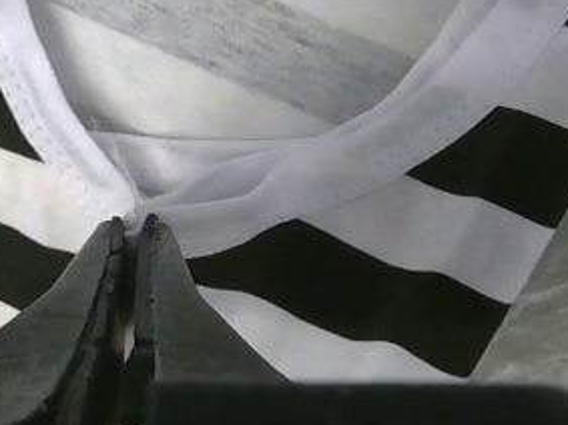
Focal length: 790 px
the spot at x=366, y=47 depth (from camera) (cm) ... 17.0
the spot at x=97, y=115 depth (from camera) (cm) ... 17.4
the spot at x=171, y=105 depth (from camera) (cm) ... 17.3
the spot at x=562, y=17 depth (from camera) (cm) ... 16.6
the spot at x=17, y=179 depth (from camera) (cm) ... 17.4
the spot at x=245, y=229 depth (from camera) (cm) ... 17.7
